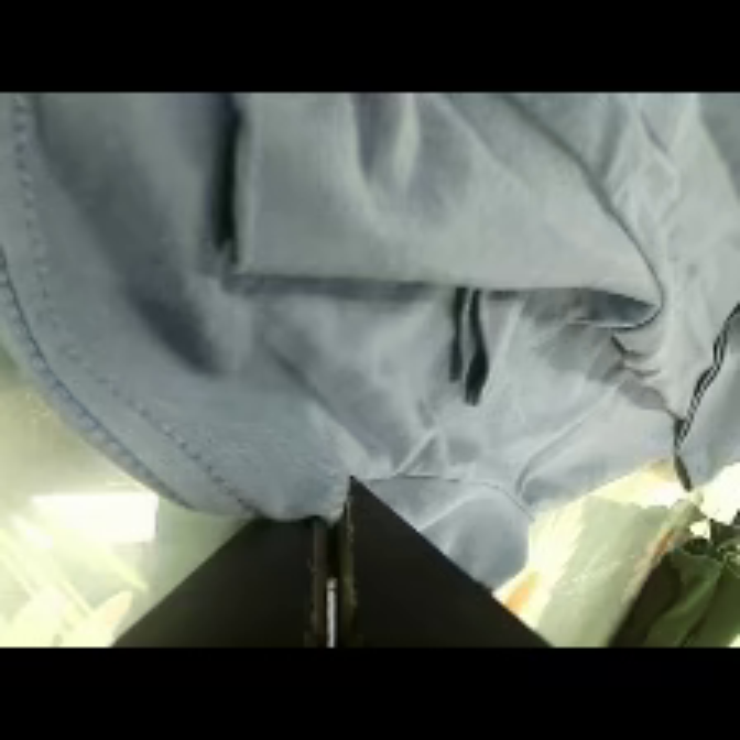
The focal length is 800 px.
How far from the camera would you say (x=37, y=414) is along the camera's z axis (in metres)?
0.14

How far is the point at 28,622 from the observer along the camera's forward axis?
0.554 feet

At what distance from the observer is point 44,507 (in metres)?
0.16

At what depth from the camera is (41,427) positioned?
5.78 inches

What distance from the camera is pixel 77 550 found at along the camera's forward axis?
0.17 m

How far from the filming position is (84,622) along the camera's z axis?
181 millimetres

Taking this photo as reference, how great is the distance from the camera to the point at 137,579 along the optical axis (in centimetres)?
18.5

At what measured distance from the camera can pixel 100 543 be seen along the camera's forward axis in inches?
6.75
